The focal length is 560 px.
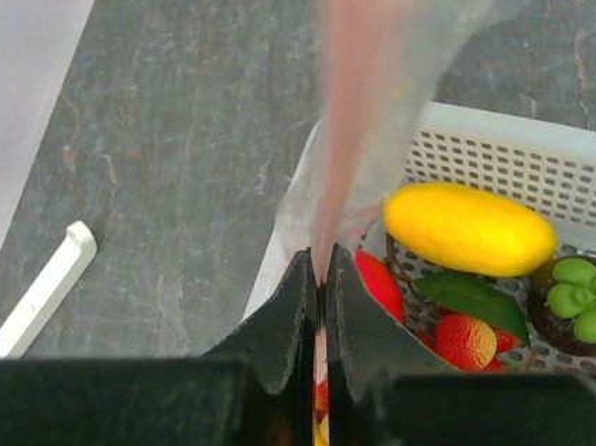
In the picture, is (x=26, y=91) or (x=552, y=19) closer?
(x=552, y=19)

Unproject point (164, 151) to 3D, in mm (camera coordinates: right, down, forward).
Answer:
(-136, -73, 571)

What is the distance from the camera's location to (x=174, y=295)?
53.1 centimetres

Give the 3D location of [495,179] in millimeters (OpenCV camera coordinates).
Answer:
(138, -30, 379)

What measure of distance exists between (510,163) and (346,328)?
0.296 metres

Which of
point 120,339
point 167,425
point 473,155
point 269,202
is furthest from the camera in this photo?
point 120,339

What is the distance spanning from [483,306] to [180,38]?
16.73 inches

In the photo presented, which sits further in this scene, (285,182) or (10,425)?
(285,182)

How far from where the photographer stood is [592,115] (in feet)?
1.337

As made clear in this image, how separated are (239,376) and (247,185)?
1.593 ft

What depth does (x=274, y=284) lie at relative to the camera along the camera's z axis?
0.376m

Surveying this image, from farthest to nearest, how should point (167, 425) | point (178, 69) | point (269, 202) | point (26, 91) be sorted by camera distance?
point (26, 91)
point (178, 69)
point (269, 202)
point (167, 425)

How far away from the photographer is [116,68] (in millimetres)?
624

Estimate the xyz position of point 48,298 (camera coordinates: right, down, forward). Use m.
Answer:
(-0.249, 0.075, 0.572)

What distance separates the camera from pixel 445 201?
1.226 feet

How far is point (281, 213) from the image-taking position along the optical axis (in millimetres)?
423

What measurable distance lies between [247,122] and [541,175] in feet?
0.942

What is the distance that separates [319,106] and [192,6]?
0.691ft

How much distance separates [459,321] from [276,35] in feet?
1.108

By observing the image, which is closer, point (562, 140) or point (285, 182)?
point (562, 140)

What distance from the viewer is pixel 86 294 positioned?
575mm

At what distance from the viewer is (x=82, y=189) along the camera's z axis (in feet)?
1.989

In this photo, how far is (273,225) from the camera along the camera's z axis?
1.650 feet
